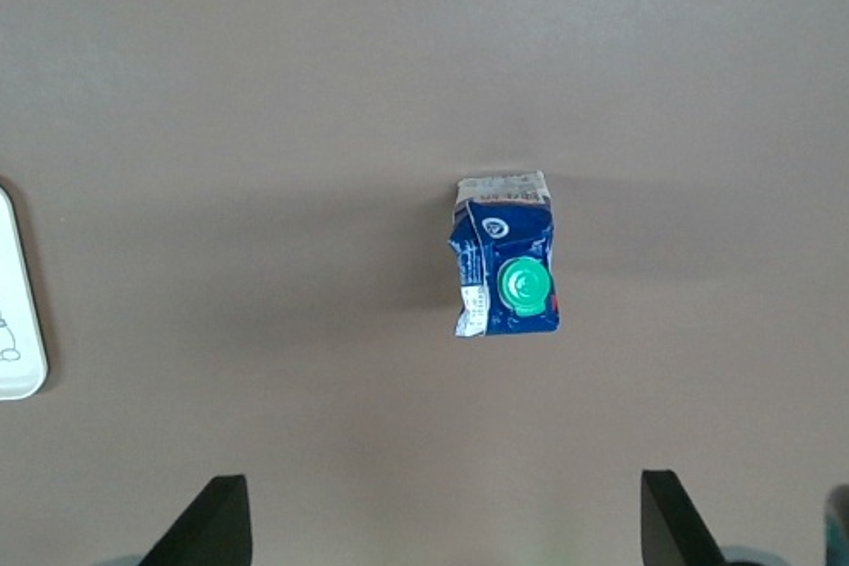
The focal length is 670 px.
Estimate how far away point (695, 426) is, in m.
0.649
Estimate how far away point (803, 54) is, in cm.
56.3
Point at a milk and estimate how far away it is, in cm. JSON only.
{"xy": [505, 278], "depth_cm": 40.6}
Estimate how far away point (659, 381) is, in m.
0.638
